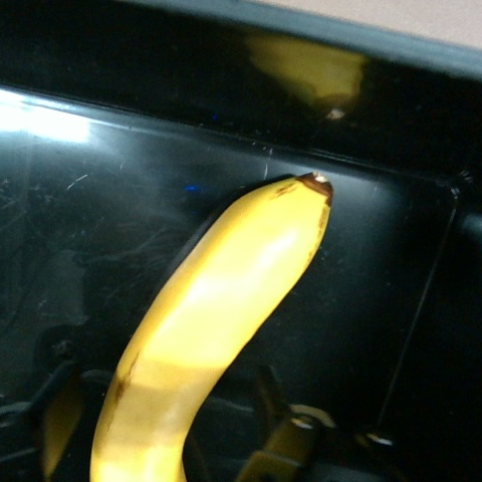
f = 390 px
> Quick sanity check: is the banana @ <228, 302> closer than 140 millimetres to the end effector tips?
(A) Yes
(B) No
A
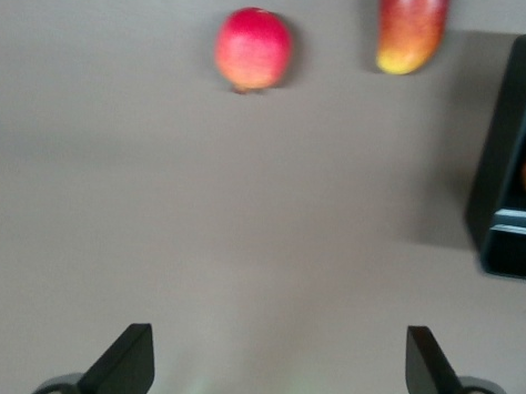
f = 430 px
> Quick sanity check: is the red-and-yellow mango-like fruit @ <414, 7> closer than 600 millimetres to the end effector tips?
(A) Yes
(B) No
A
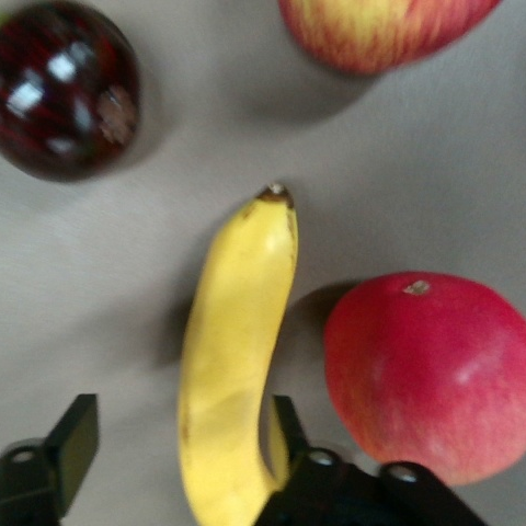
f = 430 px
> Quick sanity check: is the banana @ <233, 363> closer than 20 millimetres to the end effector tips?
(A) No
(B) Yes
A
